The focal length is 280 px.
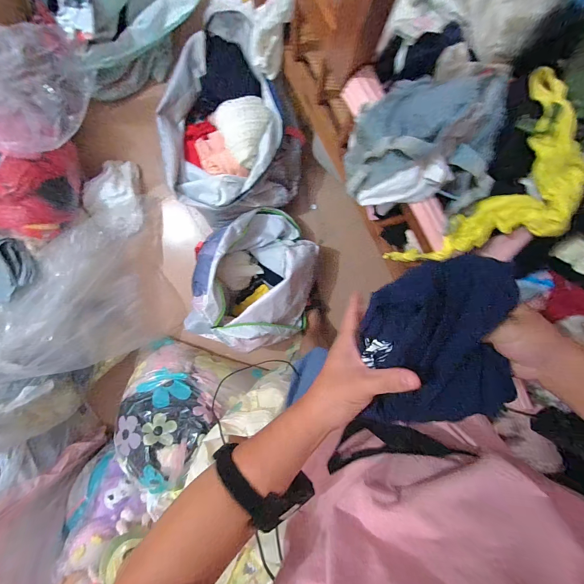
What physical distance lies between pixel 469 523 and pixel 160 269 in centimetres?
125.1

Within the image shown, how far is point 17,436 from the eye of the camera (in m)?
0.941

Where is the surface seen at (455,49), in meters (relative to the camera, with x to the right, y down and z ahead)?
(0.297, -0.440, 0.516)

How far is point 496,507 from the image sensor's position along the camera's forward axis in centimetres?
26.9

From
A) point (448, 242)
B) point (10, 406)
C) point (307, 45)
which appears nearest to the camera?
point (448, 242)

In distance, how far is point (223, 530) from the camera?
0.260m

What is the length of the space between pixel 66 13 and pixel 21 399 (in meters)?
1.215

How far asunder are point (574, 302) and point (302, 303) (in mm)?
763

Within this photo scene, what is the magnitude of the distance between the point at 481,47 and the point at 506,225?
0.345m

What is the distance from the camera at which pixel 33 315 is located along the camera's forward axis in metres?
0.902

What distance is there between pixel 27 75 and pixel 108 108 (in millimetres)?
344

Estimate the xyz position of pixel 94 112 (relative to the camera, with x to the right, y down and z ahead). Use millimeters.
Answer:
(-792, -721, 1140)

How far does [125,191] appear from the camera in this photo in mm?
1151

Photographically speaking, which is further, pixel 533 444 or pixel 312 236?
pixel 312 236

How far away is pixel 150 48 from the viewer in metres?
1.054

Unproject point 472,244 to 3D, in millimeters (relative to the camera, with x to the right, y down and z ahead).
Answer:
(316, -82, 497)

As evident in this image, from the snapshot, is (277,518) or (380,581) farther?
(277,518)

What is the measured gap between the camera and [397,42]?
58.4 centimetres

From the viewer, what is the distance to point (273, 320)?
101.7 cm

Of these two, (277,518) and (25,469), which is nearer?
(277,518)

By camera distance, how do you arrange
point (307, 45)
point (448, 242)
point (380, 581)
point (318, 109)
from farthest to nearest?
point (318, 109) > point (307, 45) > point (448, 242) > point (380, 581)

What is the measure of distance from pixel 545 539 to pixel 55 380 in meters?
1.262

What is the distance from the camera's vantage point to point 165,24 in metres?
1.030
